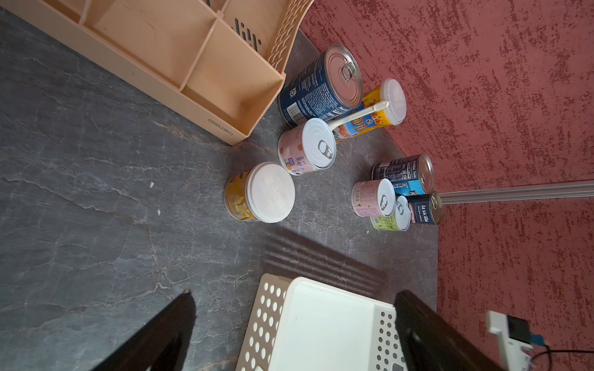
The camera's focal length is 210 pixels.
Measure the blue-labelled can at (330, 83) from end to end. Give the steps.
True size ≈ 13.7 cm
Edges: (281, 112), (358, 68)
Apparent size = √((358 - 281)² + (112 - 68)²) = 89 px
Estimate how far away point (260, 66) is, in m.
0.231
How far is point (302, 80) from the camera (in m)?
0.315
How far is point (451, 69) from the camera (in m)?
0.433
